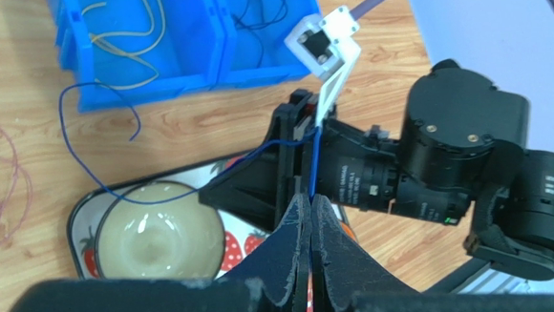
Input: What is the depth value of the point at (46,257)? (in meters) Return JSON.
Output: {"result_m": 0.435}
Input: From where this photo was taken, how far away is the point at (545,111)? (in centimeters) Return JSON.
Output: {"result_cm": 73.0}
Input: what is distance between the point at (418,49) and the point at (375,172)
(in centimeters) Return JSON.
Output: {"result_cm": 65.3}
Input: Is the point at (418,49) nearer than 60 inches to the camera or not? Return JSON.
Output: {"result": true}
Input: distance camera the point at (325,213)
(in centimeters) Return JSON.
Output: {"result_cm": 11.9}
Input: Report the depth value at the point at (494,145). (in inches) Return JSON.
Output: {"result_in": 8.3}
